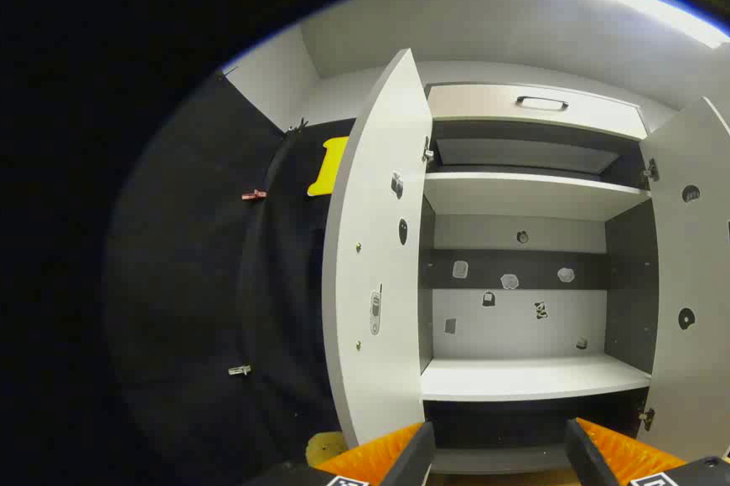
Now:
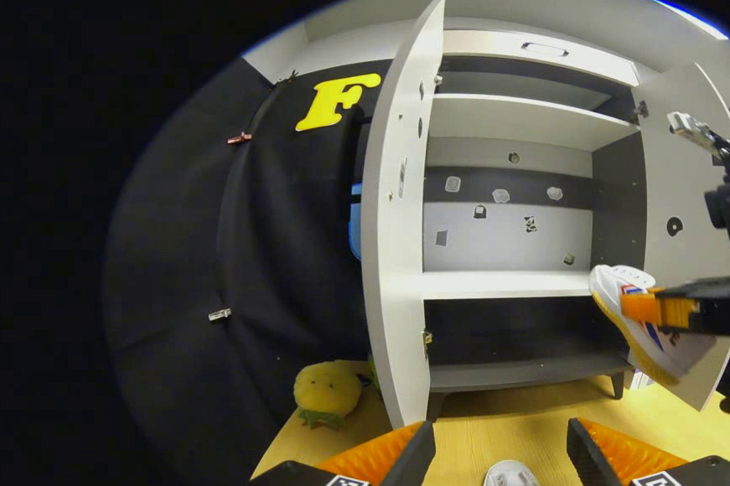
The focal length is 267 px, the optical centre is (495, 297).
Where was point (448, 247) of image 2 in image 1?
[457, 335]
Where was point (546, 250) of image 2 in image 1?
[558, 336]
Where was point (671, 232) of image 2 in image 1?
[683, 325]
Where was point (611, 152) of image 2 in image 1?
[624, 221]
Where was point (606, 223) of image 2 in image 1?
[620, 303]
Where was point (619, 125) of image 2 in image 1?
[629, 193]
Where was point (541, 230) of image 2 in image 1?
[552, 316]
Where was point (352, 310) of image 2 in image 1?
hidden
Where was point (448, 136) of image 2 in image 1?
[453, 214]
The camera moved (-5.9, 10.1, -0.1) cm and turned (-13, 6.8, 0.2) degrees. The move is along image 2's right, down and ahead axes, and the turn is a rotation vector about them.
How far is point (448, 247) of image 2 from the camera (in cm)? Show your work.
In image 1: (457, 335)
Lens distortion: too large to triangulate
Estimated depth ~ 68.3 cm
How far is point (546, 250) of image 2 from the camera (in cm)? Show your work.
In image 1: (558, 336)
Lens distortion: too large to triangulate
Estimated depth ~ 72.1 cm
